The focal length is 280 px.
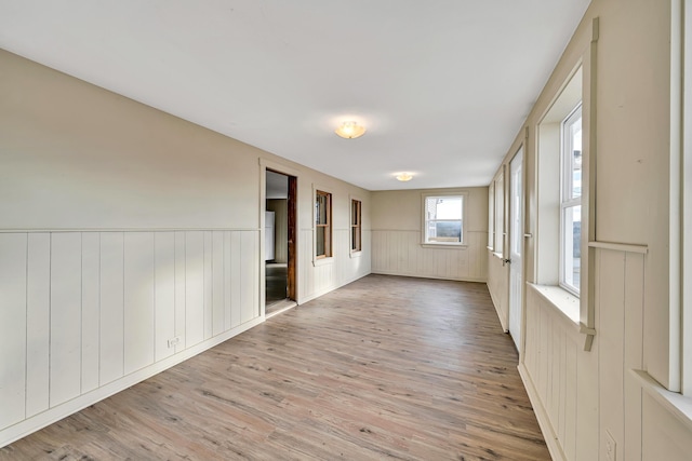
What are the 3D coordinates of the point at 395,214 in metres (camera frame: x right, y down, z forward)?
(1.35, -0.44, 7.54)

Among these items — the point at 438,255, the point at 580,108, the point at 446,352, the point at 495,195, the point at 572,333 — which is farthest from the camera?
the point at 438,255

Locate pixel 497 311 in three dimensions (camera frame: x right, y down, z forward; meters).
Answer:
(2.33, 1.25, 4.23)

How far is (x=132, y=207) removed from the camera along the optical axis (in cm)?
227

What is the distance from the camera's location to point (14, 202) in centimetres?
169

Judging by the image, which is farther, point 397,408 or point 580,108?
point 397,408

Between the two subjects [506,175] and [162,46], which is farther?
[506,175]

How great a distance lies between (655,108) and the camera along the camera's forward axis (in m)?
0.79

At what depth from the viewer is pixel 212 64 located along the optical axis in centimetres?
177

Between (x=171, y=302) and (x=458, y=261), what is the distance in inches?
242

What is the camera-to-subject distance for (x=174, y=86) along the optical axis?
81.2 inches

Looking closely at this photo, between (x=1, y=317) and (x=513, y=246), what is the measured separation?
4432 mm

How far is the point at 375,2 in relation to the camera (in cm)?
127

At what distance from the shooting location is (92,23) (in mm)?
1422

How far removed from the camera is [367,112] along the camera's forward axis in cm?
245

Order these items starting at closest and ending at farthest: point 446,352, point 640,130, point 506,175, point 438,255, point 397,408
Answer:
point 640,130
point 397,408
point 446,352
point 506,175
point 438,255

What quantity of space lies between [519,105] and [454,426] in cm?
247

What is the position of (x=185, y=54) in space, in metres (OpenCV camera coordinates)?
(-0.97, -1.07, 1.67)

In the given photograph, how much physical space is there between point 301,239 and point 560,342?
366 cm

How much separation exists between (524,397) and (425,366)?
792 millimetres

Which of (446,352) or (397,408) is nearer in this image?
(397,408)

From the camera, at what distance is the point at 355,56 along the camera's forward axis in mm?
1664

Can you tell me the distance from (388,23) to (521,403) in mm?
2662
